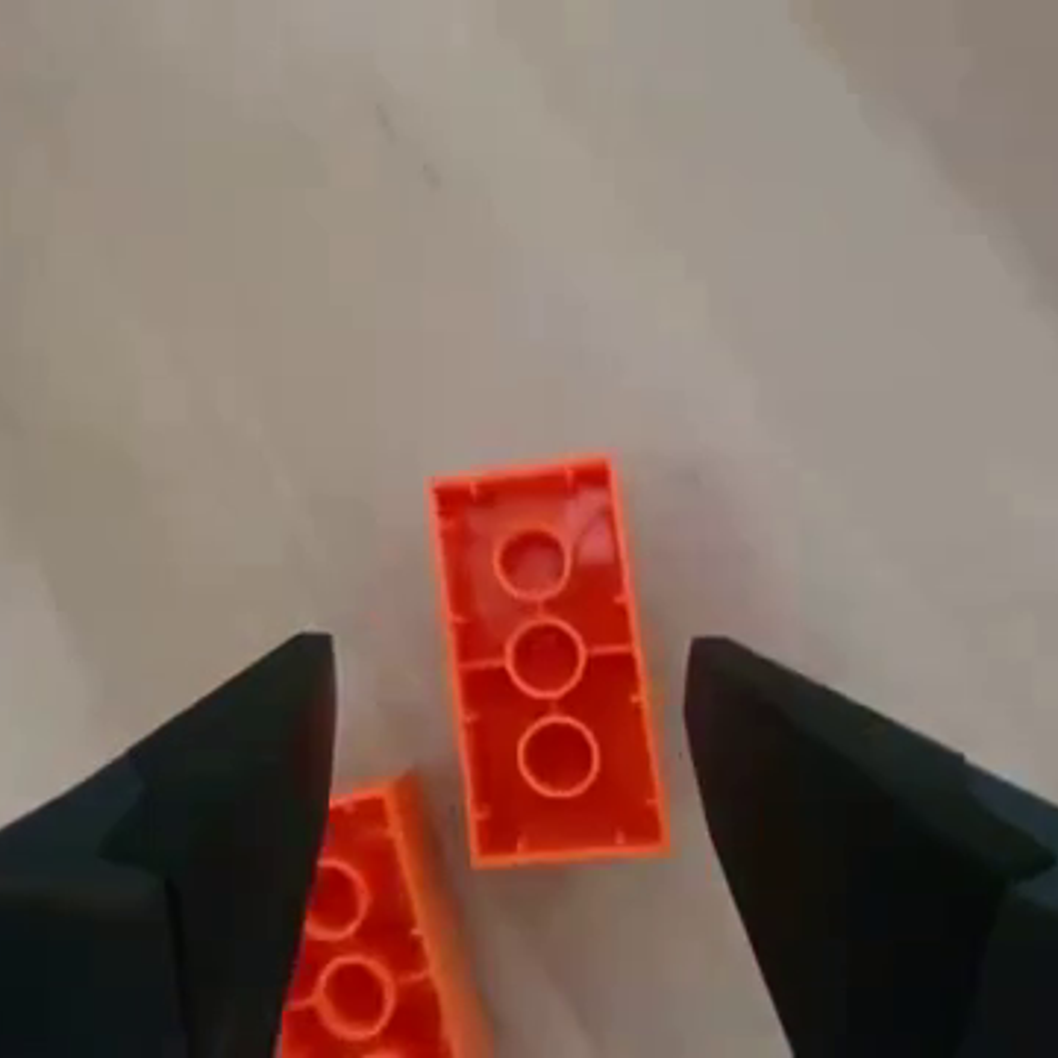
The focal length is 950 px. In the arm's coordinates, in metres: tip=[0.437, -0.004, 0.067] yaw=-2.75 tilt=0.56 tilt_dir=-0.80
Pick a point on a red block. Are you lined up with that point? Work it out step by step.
Red block: pixel (556, 745)
Where the gripper would land: (548, 682)
Error right in the picture ≈ 0.001 m
Error up in the picture ≈ -0.010 m
Picture right, in the arm's axes = (cos(yaw), sin(yaw)) = (cos(-2.75), sin(-2.75)) = (-0.924, -0.382)
Picture up, in the arm's axes = (-sin(yaw), cos(yaw)) = (0.382, -0.924)
Move = error right · picture right + error up · picture up = 0.001 · (-0.924, -0.382) + (-0.010) · (0.382, -0.924) = (-0.005, 0.009) m
Target = tip + move = (0.437, -0.004) + (-0.005, 0.009) = (0.432, 0.005) m
Length of the move = √((-0.005)² + 0.009²) = 0.010 m
Lined up (within 0.02 m)? 0.010 < 0.02, so yes
